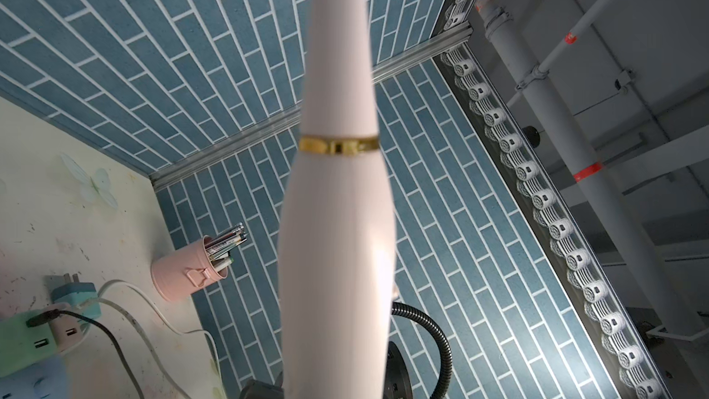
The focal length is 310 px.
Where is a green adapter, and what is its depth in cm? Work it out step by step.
Pixel: (9, 346)
Opposite edges: (2, 320), (22, 368)
Apparent size = √((22 - 2)² + (368 - 320)²) = 52 px
True size ≈ 4.0 cm
Depth = focal length × true size / apparent size = 310 × 4.0 / 52 = 23.8 cm
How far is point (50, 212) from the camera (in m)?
0.423
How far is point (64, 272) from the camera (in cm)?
40.3
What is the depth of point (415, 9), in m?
0.697
